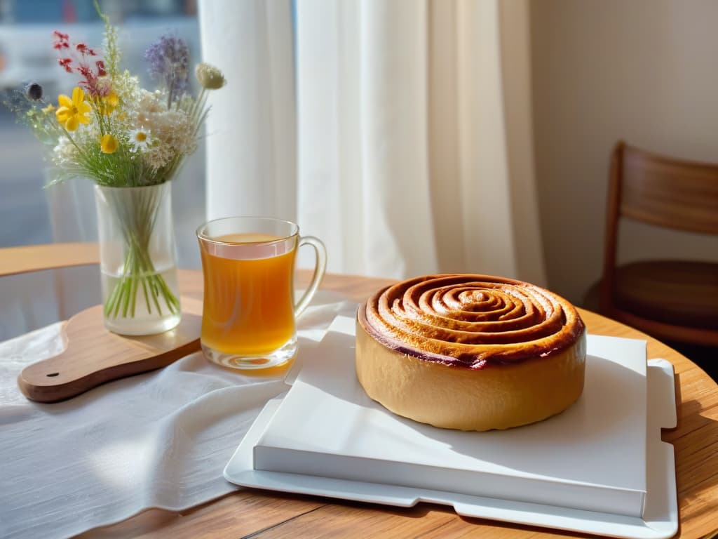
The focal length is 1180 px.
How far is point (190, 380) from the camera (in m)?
0.93
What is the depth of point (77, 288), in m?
1.13
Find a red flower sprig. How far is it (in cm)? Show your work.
Pixel: (82, 64)
Edge pixels: (54, 31), (108, 94)
Apparent size = sqrt((108 - 54)^2 + (94 - 31)^2) = 83 px
True size: about 6.4 cm
Distance = focal length * true size / apparent size = 1180 * 6.4 / 83 = 91.0 cm
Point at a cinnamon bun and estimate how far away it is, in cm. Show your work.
Pixel: (470, 351)
Edge pixels: (356, 342), (585, 358)
Apparent size = sqrt((585 - 356)^2 + (358 - 342)^2) = 230 px
True size: about 16.2 cm
Distance = focal length * true size / apparent size = 1180 * 16.2 / 230 = 83.1 cm
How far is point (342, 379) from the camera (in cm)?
89.7
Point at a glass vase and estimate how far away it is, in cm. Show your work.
Pixel: (138, 260)
Edge pixels: (132, 187), (144, 334)
Apparent size = sqrt((144 - 132)^2 + (334 - 187)^2) = 147 px
True size: about 12.3 cm
Distance = focal length * true size / apparent size = 1180 * 12.3 / 147 = 98.7 cm
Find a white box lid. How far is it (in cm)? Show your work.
Pixel: (470, 460)
Edge pixels: (266, 429), (645, 443)
Apparent size = sqrt((645 - 266)^2 + (443 - 429)^2) = 379 px
True size: about 25.9 cm
Distance = focal length * true size / apparent size = 1180 * 25.9 / 379 = 80.6 cm
